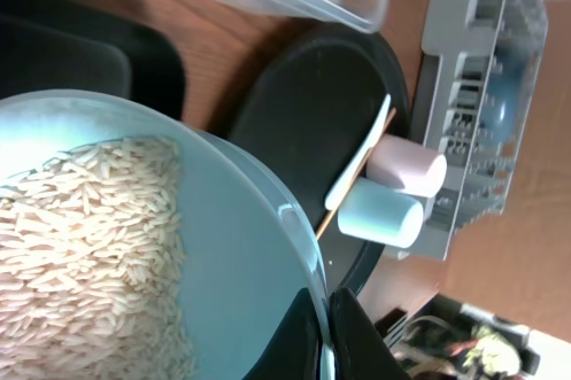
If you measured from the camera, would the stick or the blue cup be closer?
the blue cup
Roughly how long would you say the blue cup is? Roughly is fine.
Around 0.10 m, longest side.
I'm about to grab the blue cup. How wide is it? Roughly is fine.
My estimate is 0.07 m.
